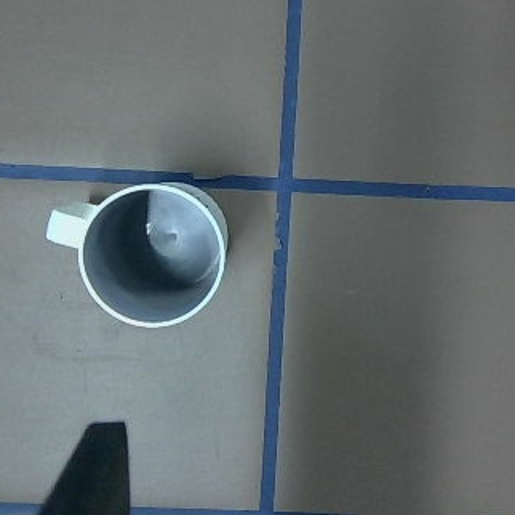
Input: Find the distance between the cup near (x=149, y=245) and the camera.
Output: 521 millimetres
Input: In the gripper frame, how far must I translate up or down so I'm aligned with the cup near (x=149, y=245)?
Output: down: 32 millimetres
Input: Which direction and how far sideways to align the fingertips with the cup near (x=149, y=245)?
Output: left: 114 millimetres
